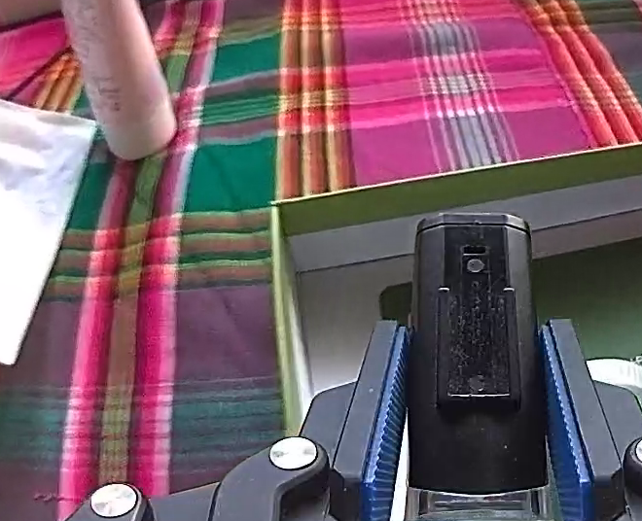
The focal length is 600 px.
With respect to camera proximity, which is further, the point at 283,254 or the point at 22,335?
the point at 22,335

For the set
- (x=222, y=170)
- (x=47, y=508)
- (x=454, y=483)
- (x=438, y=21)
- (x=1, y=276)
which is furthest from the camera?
(x=438, y=21)

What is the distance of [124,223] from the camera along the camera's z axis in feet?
0.750

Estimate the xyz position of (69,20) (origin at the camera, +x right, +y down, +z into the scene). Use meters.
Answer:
(-0.101, -0.086, 0.204)

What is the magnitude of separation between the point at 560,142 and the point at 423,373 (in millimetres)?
155

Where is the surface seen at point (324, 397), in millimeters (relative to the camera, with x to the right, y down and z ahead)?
(0, 23, 100)

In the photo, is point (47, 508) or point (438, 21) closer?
point (47, 508)

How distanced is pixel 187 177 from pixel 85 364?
0.085 metres

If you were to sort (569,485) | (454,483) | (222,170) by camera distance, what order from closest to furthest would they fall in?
(569,485), (454,483), (222,170)

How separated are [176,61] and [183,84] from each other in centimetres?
2.2

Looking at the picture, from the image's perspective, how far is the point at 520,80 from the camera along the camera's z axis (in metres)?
0.250

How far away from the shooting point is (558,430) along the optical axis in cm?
8.8

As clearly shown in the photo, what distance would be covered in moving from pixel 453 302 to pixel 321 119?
0.154 meters

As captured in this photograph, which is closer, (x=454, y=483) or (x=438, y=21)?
(x=454, y=483)

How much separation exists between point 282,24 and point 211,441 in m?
0.214

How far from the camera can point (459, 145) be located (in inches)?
9.04

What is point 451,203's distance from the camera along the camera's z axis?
18.2 centimetres

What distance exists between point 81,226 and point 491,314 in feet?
0.585

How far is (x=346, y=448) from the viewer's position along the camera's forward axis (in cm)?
8.6

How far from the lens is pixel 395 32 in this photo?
282mm

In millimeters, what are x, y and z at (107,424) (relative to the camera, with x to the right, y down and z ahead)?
(-71, 53, 181)

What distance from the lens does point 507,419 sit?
0.100 m

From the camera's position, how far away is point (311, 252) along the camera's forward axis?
19.4 cm
